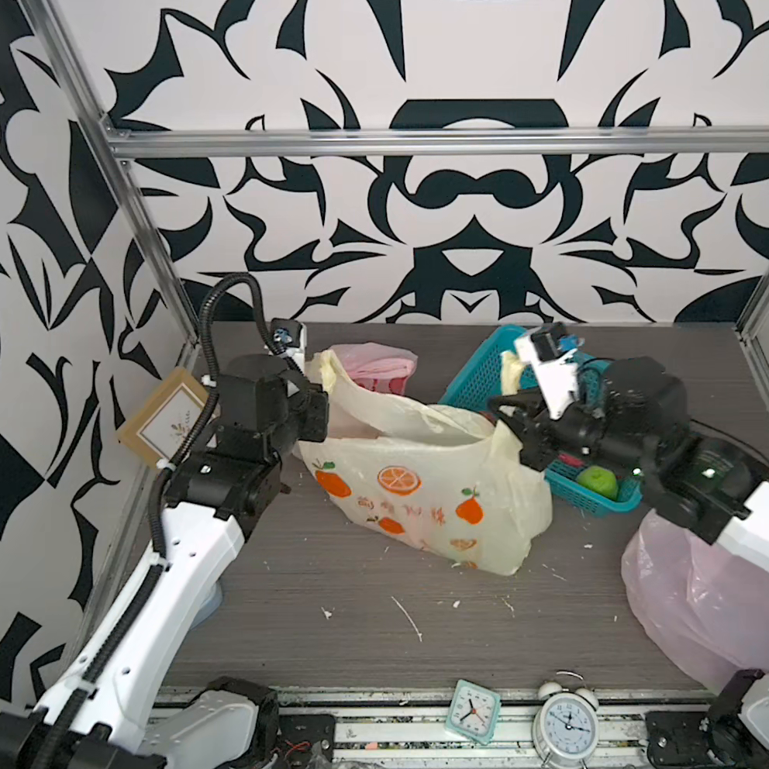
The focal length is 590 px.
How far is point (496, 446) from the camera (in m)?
0.690
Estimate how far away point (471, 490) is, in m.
0.761
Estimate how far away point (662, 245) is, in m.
1.137
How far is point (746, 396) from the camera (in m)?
1.135
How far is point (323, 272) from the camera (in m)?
1.158
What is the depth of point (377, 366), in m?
0.934
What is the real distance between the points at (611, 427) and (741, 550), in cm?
14.6
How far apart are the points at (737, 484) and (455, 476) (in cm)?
31.8
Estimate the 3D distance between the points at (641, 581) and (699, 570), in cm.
11.0
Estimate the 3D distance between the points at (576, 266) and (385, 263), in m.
0.379
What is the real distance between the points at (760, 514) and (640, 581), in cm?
33.0
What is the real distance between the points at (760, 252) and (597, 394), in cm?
82.1
